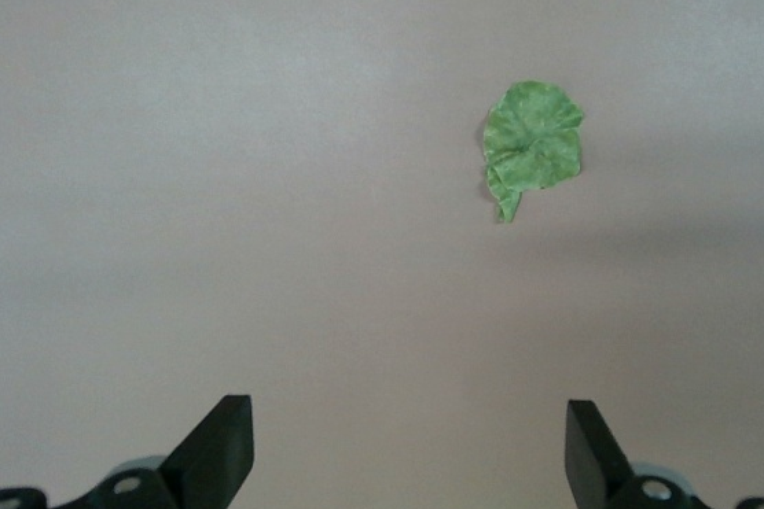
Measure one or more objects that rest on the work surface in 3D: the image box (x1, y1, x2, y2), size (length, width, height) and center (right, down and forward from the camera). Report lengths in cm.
1. green leaf: [484, 81, 583, 222], [14.0, 9.6, 1.6], [15.5, -10.6, 53.7] cm

